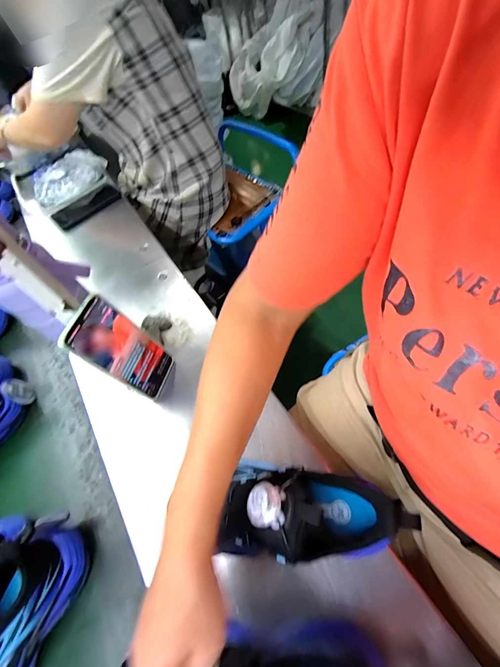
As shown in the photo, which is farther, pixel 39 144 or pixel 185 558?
pixel 39 144

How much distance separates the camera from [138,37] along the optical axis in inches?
23.49

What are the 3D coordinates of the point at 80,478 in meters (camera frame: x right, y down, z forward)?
(-0.238, 0.203, 0.433)

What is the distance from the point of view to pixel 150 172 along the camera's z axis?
78.5cm

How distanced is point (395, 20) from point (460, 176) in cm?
7.2

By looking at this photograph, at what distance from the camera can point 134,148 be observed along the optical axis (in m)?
0.757

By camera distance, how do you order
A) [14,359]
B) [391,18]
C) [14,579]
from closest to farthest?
[391,18], [14,579], [14,359]

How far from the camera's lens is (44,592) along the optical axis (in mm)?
326

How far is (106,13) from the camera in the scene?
0.546 metres

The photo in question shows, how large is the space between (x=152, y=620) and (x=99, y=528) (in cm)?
25.1

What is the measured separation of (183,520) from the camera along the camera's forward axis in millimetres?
221

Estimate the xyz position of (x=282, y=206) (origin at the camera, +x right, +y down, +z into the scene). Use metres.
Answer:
(0.023, -0.091, 0.222)

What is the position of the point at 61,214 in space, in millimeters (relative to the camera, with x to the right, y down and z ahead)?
(-461, -291, 755)

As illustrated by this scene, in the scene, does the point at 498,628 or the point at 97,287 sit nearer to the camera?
the point at 498,628

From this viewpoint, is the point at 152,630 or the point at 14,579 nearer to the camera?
the point at 152,630

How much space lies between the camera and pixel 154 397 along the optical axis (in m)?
0.446

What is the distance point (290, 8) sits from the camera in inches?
71.07

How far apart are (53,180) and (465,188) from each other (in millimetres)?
956

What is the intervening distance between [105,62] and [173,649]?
2.830 ft

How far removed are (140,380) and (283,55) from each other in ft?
6.521

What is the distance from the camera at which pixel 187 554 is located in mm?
208

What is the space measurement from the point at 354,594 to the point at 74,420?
438mm

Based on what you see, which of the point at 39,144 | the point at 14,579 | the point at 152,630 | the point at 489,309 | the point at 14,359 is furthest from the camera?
the point at 39,144
